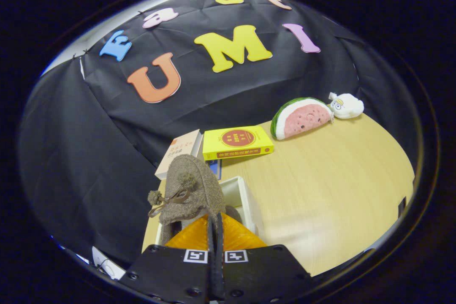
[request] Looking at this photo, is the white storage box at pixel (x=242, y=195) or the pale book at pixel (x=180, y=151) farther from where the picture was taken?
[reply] The pale book
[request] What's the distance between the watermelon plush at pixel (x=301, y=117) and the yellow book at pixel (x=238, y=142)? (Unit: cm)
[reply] 28.8cm
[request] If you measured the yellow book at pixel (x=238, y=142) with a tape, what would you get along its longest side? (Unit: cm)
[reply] 27.1cm
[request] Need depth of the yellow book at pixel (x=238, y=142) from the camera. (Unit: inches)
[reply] 20.5in
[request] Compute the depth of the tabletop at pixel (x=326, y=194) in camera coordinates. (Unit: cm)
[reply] 27.6cm
